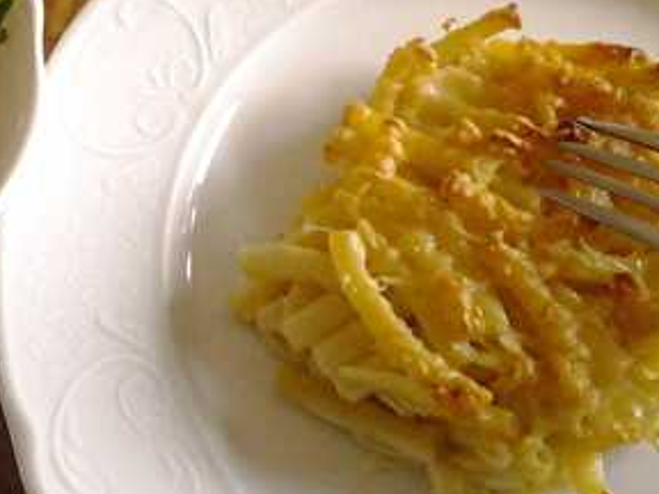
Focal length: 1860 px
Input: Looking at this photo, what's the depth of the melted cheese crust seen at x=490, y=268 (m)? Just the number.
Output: 0.427
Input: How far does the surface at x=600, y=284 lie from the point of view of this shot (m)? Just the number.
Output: 0.429
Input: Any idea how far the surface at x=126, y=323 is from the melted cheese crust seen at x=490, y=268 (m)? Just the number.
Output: 0.089
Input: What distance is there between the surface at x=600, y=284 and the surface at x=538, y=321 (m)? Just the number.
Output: 0.018
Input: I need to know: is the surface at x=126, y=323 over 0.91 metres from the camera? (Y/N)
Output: N
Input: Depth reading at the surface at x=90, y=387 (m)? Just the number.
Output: 0.436
